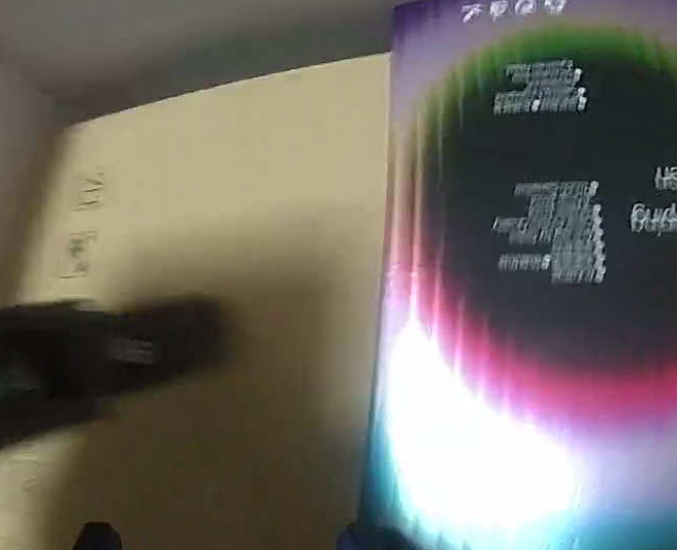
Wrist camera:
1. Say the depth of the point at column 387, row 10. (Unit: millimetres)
around 192 mm
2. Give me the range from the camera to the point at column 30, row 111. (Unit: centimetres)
around 24.6 cm
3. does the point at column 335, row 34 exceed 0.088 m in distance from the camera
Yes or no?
yes
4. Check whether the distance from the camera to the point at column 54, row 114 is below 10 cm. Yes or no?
no
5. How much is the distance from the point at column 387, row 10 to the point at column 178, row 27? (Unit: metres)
around 0.073 m
